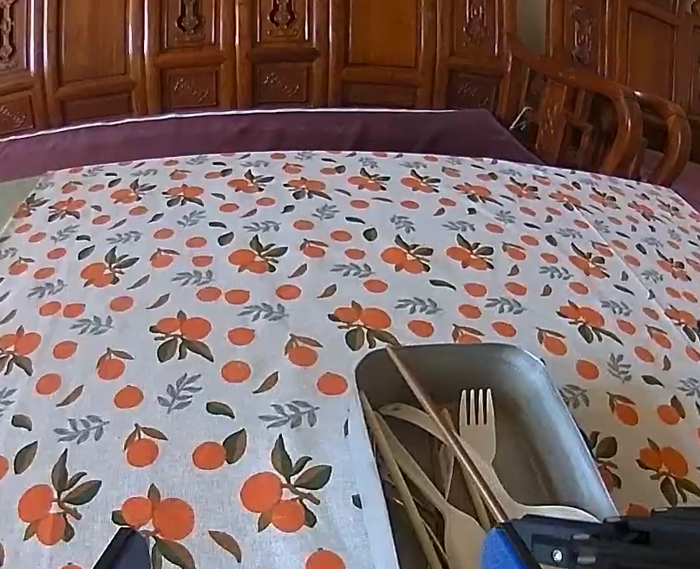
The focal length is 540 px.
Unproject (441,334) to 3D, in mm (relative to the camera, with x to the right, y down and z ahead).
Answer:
(72, 38, 414)

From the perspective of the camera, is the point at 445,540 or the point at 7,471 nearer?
the point at 445,540

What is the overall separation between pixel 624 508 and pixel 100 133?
3.958 ft

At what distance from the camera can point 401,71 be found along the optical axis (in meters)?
1.282

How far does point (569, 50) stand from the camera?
51.51 inches

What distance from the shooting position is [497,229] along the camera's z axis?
57.3 cm

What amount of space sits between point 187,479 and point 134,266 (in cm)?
24.4

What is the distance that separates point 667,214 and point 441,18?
81.0 cm

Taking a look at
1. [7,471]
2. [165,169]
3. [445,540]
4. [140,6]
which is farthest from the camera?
[140,6]

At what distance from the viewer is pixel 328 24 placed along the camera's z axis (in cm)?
121.4

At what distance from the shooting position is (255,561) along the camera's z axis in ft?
0.811

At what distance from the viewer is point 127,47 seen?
115.5 centimetres

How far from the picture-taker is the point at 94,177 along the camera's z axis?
63.1 centimetres

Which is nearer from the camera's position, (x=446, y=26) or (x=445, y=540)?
(x=445, y=540)

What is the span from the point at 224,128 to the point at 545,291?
840 millimetres

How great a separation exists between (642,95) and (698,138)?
74.0 centimetres

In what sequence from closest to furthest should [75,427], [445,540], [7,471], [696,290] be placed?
[445,540] < [7,471] < [75,427] < [696,290]

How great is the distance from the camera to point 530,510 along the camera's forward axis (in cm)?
26.1

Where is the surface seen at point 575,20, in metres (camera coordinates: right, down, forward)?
(0.627, -0.772, 1.280)

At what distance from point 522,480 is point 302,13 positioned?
3.990ft

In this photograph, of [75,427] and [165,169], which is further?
[165,169]

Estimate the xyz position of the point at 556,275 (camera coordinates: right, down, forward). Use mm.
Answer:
(206, -16, 509)

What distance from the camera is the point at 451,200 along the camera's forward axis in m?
0.619
